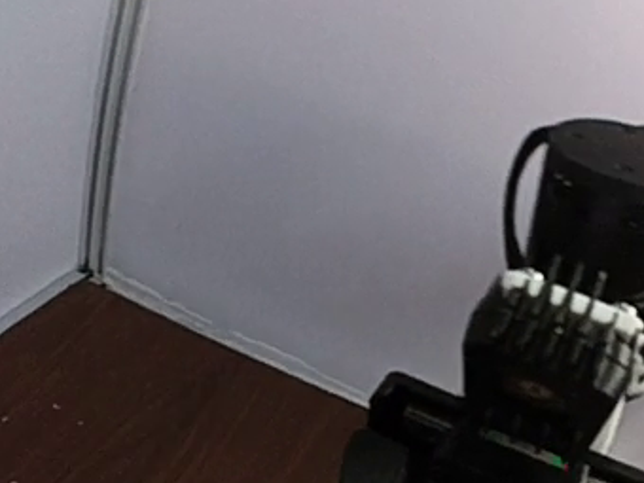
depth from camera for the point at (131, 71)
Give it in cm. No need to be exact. The camera is 79 centimeters from the point at (131, 71).
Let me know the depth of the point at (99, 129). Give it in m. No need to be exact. I'd say 0.81 meters.
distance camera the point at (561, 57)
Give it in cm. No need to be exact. About 60 centimeters from the camera.
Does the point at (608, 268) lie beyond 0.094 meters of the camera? yes
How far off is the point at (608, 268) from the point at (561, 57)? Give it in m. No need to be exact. Approximately 0.47 meters.
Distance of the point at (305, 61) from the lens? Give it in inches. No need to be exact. The camera is 28 inches from the point at (305, 61).
